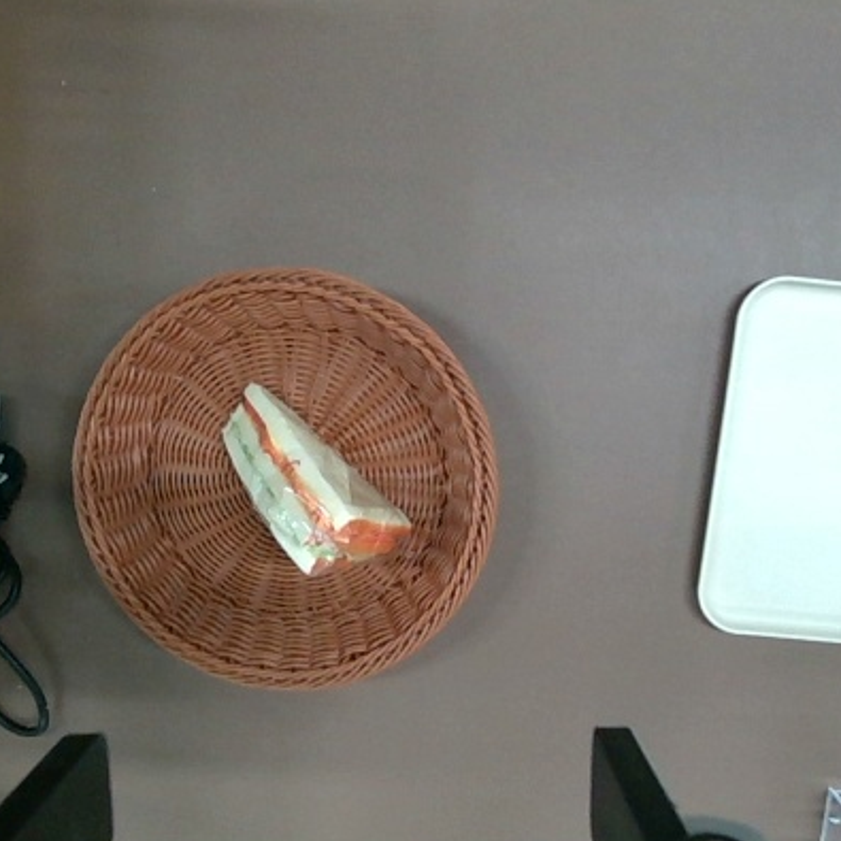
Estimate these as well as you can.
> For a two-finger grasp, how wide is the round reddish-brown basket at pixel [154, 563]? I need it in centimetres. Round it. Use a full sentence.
For the round reddish-brown basket at pixel [154, 563], the width is 29 cm.
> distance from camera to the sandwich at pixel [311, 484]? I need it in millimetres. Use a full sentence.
The distance from the camera to the sandwich at pixel [311, 484] is 512 mm.
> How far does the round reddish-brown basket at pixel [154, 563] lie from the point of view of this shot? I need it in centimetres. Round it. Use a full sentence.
The round reddish-brown basket at pixel [154, 563] lies at roughly 60 cm from the camera.
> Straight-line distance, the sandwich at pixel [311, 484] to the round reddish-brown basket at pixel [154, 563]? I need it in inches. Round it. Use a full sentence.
From the sandwich at pixel [311, 484] to the round reddish-brown basket at pixel [154, 563] it is 7 in.
